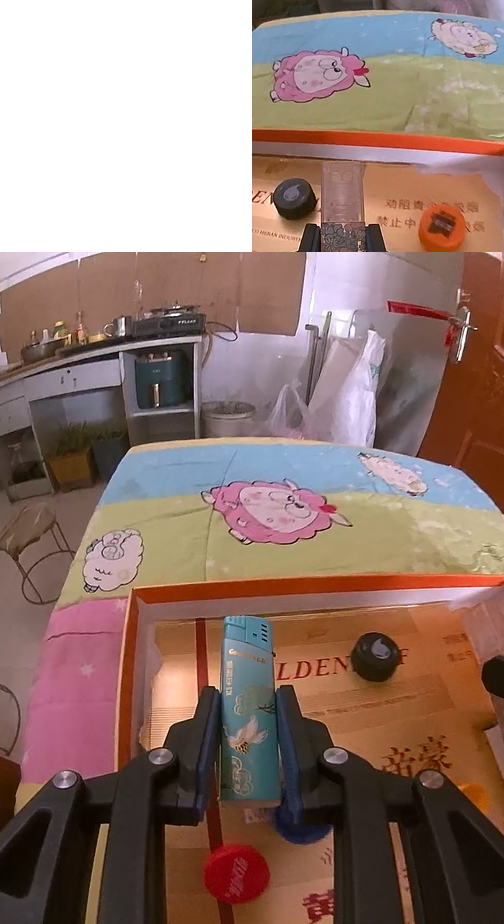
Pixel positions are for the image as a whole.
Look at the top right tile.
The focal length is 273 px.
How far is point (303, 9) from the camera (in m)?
1.494
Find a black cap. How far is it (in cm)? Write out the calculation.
Pixel: (295, 198)
Edges: (276, 208), (312, 188)
Span in the image = √((312 - 276)² + (208 - 188)²) = 41 px
Real span ≈ 2.9 cm
Depth = focal length × real span / span in the image = 273 × 2.9 / 41 = 19.3 cm
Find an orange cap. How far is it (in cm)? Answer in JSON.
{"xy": [441, 228], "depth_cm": 15.4}
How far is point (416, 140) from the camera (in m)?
0.182
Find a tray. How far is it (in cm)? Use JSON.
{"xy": [350, 138], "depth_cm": 19.4}
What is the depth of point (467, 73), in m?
0.264
